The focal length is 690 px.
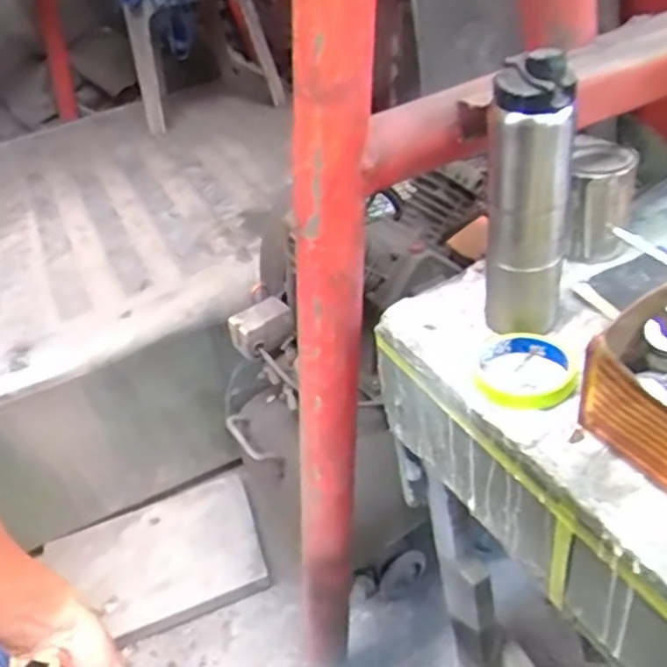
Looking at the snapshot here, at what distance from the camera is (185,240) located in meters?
1.548

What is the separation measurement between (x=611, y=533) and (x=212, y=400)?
1010mm

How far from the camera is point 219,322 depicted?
136.6 centimetres

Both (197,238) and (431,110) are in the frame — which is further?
(197,238)

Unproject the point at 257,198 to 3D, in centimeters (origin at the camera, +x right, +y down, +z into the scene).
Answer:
(-18.3, -32.5, 167.0)

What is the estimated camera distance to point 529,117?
540 millimetres

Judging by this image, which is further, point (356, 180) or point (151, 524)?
point (151, 524)

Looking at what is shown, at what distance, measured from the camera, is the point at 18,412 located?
1270 millimetres

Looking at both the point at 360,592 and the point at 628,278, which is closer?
the point at 628,278

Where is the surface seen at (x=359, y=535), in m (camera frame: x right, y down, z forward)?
(0.044, 0.343, 1.173)

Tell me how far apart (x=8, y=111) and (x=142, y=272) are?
147.6 cm

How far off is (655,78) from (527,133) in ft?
0.684

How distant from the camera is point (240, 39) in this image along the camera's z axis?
8.280 feet

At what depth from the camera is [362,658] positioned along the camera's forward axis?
1.208 meters

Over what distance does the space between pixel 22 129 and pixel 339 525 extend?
2.164 metres

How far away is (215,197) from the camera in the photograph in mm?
1673

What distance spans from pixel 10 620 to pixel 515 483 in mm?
399

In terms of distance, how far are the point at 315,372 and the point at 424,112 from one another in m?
0.304

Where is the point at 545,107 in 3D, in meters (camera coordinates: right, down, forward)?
(0.163, -0.173, 0.531)

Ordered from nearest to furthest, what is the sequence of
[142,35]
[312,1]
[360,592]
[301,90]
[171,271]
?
[312,1] → [301,90] → [360,592] → [171,271] → [142,35]

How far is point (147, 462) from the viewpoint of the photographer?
4.844ft

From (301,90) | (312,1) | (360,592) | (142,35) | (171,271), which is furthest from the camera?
(142,35)

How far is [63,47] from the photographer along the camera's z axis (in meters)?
2.399
